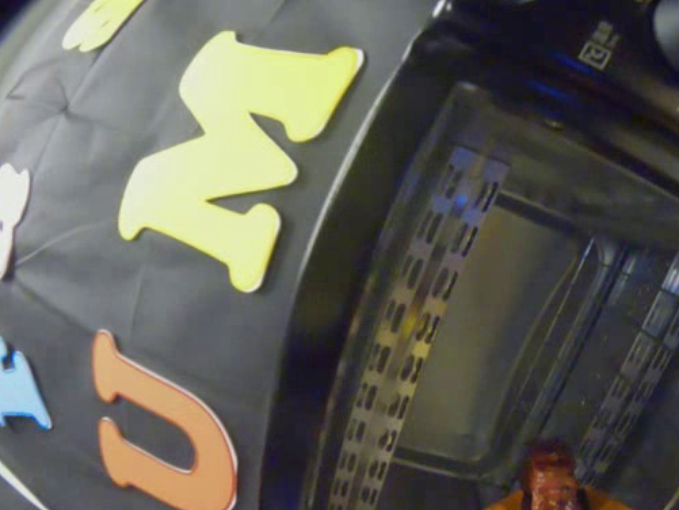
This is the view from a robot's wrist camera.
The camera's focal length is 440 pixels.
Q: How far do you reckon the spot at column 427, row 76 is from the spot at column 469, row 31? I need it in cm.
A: The distance is about 1.4 cm.
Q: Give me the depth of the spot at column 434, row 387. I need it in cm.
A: About 31.7 cm.
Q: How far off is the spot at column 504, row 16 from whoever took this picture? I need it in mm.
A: Looks like 72 mm.
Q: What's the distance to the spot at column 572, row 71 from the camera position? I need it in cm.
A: It's about 7.3 cm away.
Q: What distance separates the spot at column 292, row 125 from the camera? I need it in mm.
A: Estimated at 548 mm.
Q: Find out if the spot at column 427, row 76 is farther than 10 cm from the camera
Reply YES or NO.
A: NO
